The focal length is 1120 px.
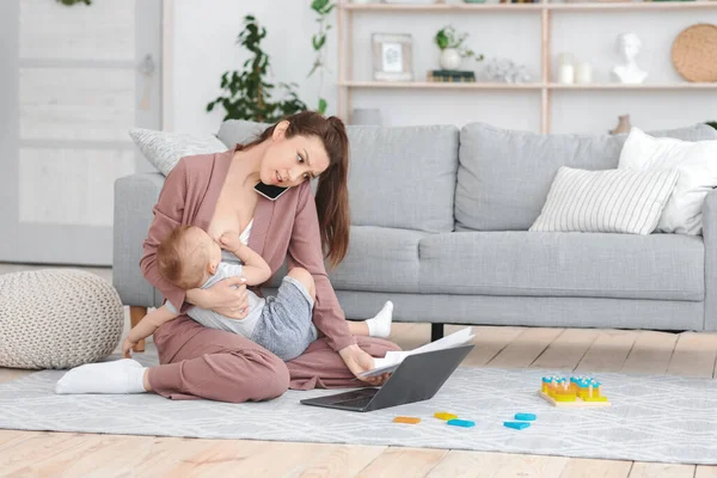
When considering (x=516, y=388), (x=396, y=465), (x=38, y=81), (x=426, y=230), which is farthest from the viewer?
(x=38, y=81)

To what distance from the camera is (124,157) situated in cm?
644

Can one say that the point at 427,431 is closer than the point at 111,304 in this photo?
Yes

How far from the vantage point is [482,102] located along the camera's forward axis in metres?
6.23

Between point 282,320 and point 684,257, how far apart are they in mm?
1242

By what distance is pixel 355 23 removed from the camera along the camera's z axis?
634 cm

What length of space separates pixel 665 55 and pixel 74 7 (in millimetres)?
3319

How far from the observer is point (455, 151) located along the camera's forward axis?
13.7 feet

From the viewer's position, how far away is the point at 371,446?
2424mm

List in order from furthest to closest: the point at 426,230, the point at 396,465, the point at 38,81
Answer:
the point at 38,81 > the point at 426,230 > the point at 396,465

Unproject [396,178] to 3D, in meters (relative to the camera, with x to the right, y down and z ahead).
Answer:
(0.14, -0.22, 4.08)

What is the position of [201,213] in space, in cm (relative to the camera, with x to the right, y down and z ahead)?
(-43, -7, 303)

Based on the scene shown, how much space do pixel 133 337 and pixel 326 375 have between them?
1.92 feet

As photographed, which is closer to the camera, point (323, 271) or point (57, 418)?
point (57, 418)

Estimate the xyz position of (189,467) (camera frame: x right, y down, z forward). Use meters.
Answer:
(-0.34, 0.46, 2.24)

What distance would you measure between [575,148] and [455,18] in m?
2.34

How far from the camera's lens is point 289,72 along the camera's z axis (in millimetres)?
6391

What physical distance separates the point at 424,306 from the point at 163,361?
0.88 m

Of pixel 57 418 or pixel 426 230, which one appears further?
pixel 426 230

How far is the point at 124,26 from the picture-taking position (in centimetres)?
639

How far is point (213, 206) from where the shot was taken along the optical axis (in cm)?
305

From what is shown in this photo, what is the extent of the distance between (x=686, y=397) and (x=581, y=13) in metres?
3.47

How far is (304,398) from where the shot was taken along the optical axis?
2.94 metres
